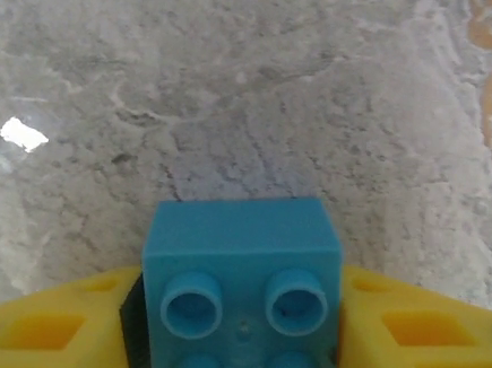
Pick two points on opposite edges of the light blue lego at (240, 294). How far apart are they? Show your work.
Real size ≈ 3.2 cm
Edges: (146, 294), (339, 294)
Size in pixels = 339 - 146 = 193 px
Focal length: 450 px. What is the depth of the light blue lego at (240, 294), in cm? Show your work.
Depth = focal length · real size / size in pixels = 450 · 3.2 / 193 = 7.5 cm
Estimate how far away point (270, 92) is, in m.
0.083
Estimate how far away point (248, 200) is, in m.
0.087
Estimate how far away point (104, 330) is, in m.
0.063
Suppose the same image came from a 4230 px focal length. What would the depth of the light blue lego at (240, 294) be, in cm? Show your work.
Depth = focal length · real size / size in pixels = 4230 · 3.2 / 193 = 70.1 cm
